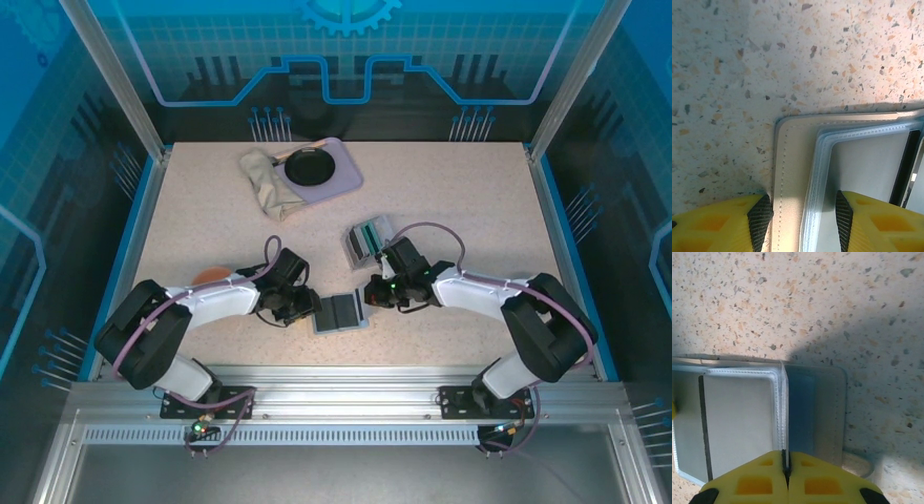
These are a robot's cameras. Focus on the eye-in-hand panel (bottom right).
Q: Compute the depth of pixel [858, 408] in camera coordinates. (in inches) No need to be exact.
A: 4in
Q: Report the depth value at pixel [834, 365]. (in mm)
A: 110mm
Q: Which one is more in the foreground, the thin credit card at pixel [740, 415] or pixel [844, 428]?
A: Pixel [844, 428]
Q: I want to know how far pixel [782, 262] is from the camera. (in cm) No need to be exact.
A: 11cm
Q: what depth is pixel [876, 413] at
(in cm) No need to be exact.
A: 10cm
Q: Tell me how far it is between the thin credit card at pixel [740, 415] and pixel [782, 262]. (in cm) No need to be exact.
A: 9cm
